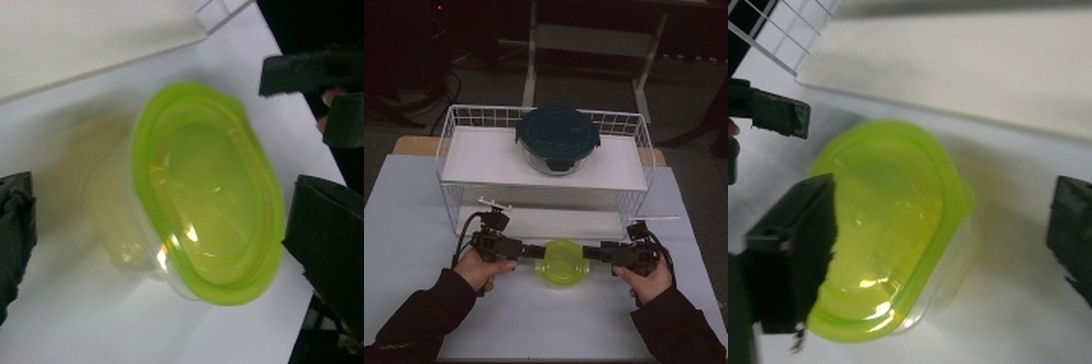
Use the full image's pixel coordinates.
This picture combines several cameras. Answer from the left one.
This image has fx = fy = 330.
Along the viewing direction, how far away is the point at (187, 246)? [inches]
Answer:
5.3in
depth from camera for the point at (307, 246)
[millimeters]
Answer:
97mm
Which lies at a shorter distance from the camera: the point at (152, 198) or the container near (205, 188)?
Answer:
the point at (152, 198)
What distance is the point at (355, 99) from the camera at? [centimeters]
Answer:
14.9cm
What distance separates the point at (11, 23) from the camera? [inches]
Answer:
6.0in
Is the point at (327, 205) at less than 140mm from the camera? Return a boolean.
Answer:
true
